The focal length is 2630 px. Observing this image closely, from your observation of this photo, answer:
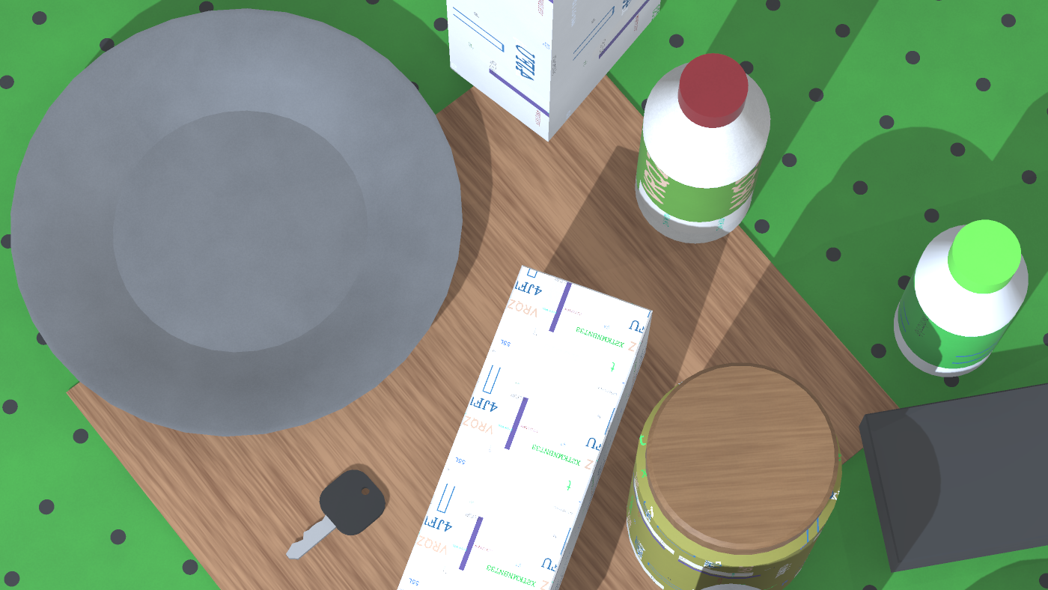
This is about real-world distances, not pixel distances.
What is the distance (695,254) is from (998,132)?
16.2 cm

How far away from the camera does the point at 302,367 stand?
1234 mm

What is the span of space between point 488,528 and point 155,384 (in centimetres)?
18.4

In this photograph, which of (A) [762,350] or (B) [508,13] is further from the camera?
(A) [762,350]

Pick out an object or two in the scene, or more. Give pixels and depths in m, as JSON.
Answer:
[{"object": "plate", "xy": [236, 222], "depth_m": 1.261}, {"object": "jar", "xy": [732, 480], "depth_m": 1.097}]

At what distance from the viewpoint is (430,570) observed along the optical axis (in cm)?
114.5

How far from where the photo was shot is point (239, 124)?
1276 millimetres

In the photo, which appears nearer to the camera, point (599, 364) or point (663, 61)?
point (599, 364)

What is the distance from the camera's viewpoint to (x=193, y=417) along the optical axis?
1.216 metres

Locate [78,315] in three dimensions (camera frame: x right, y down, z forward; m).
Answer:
(-0.209, 0.010, 1.236)

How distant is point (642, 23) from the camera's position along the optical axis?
1.284 meters

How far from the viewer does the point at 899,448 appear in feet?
3.966

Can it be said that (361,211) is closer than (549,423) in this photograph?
No

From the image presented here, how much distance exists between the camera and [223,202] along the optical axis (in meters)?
1.264

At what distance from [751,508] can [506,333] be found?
150 millimetres

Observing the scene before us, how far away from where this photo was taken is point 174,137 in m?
1.274

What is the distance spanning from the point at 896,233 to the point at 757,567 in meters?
0.227

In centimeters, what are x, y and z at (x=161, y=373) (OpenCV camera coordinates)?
(-17.0, 3.7, 123.1)
